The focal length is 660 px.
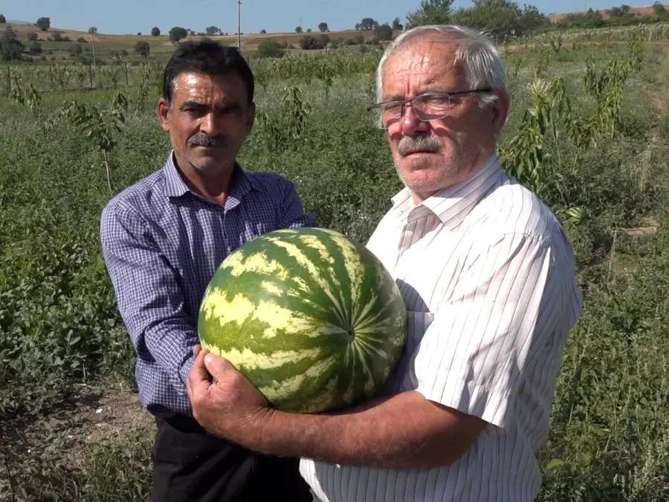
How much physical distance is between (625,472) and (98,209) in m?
6.81

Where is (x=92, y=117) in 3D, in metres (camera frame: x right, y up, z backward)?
(-3.66, 2.03, -9.84)

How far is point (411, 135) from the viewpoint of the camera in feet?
6.17

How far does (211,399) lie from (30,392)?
3.51 metres

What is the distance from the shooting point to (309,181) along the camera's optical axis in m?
8.39

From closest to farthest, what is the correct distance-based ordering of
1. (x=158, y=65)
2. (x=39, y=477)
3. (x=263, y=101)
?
(x=39, y=477) → (x=263, y=101) → (x=158, y=65)

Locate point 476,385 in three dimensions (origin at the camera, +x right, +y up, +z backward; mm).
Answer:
(324, -308, -1515)

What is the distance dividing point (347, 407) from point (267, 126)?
1079 cm

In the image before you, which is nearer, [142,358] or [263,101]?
[142,358]

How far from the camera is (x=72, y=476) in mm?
3545

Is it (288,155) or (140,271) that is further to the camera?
(288,155)

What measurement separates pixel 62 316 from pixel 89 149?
8610 mm

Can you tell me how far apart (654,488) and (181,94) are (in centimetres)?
289

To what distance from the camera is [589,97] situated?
1601cm

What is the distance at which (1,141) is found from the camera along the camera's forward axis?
46.2 feet

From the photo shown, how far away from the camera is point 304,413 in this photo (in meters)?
1.58

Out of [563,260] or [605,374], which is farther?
[605,374]

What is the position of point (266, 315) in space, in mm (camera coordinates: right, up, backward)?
(-161, -153, -1547)

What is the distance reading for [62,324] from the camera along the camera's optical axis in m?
5.14

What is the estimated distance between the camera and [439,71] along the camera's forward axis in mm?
1811

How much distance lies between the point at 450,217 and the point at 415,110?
1.05ft

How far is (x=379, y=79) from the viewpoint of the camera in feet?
6.81

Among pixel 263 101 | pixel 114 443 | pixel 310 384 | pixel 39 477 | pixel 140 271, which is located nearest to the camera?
pixel 310 384
